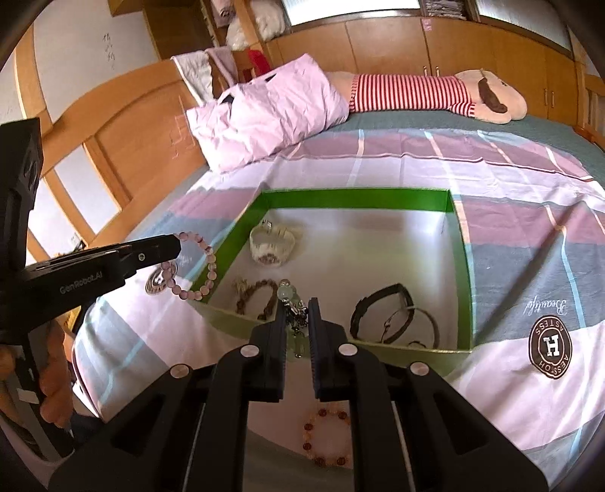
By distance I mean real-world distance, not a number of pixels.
The distance separating the spot at (151, 217) and the spot at (377, 232) is roughly 0.60 m.
Comparing the spot at (312, 92) and the spot at (485, 146), the smaller distance from the camera belongs to the spot at (485, 146).
The spot at (305, 165) sits 0.55 m from the camera.
